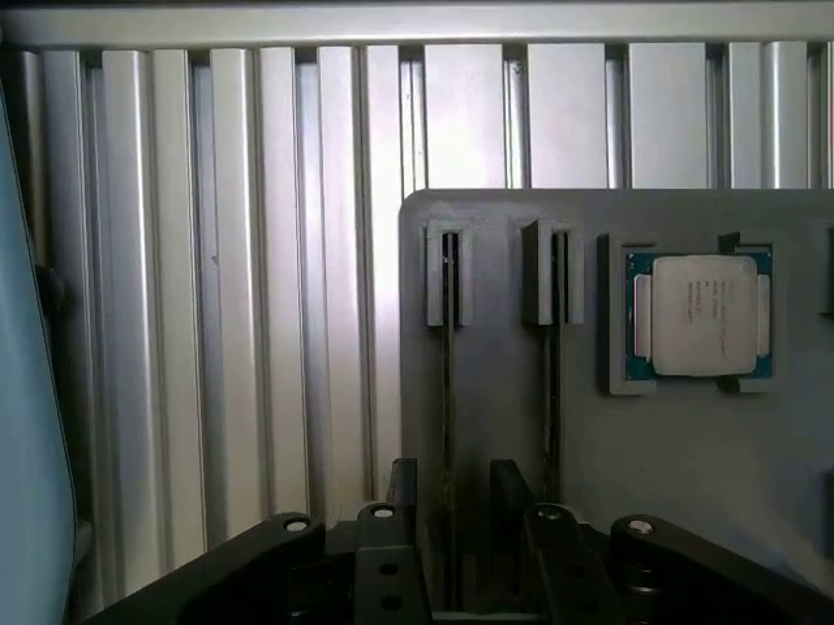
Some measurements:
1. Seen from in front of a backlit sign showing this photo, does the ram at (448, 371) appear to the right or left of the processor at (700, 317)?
left
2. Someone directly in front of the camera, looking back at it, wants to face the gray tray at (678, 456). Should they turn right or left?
left
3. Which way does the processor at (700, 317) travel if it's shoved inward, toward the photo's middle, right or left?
left
